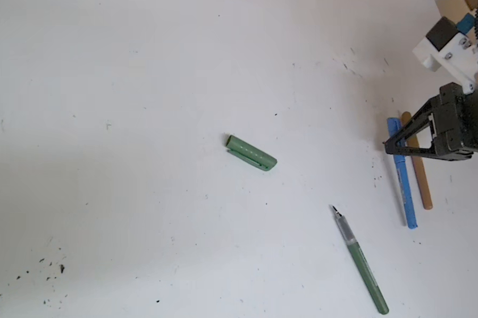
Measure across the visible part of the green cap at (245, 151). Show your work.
Physical size: about 5.8 cm
Endpoints: (225, 140), (273, 167)
Size in the image = sqrt((273 - 225)^2 + (167 - 140)^2) = 55 px
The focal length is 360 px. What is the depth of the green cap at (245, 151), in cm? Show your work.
Distance from the camera = focal length * physical size / size in the image = 360 * 5.8 / 55 = 38.0 cm
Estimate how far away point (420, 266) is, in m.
0.450
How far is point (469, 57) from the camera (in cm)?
39.1
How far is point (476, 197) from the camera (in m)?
0.556
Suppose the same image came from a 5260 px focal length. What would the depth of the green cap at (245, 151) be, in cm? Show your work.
Distance from the camera = focal length * physical size / size in the image = 5260 * 5.8 / 55 = 554.7 cm
